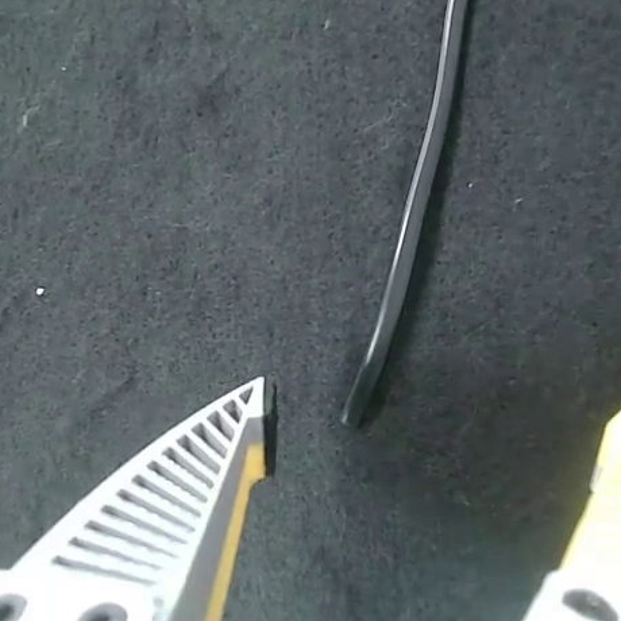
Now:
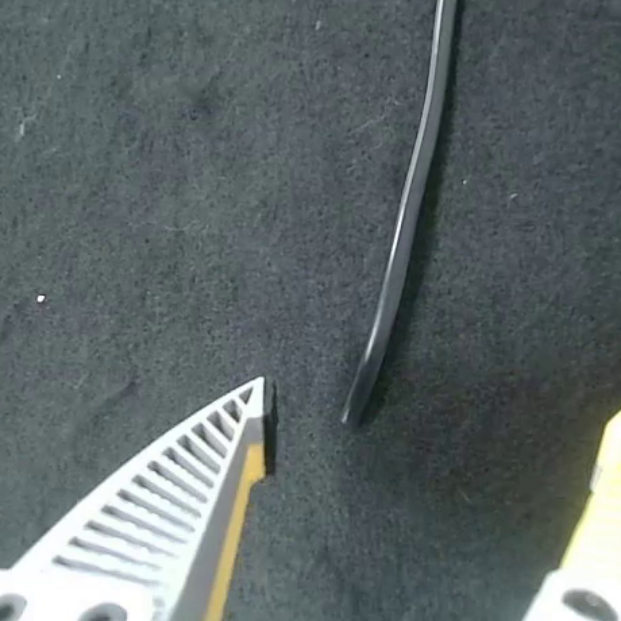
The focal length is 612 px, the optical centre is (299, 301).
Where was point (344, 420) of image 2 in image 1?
[344, 420]
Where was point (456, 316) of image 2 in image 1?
[459, 319]
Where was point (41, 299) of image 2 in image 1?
[40, 291]
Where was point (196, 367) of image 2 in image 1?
[196, 364]
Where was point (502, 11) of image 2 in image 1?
[512, 16]
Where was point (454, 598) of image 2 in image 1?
[450, 600]
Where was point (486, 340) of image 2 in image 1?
[488, 344]
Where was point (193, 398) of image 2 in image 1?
[193, 395]
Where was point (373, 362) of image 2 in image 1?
[374, 364]
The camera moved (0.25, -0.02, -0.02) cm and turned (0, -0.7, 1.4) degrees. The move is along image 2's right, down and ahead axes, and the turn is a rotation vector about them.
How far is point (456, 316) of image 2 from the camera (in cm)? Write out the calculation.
Match in image 1: (459, 319)
Lens distortion: small
With the camera's turn undone = (459, 319) rotated by (0, 0.7, -1.4) degrees = (467, 315)
Parallax in x = 467 - 456 = 11 px
Pixels from centre = 467 - 299 = 168 px
Depth = (focal length * move right - pixels from centre * move ahead) / parallax = (612 * 0.25 - 168 * (-0.02)) / 11 = (153 - (-3.36)) / 11 = 156.36 / 11 = 14.2 cm
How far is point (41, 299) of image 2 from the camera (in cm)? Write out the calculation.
Match in image 1: (40, 291)
Lens distortion: small
With the camera's turn undone = (40, 291) rotated by (0, 0.7, -1.4) degrees = (49, 297)
Parallax in x = 49 - 41 = 8 px, too small to triangulate
Depth ~ 17.2 cm
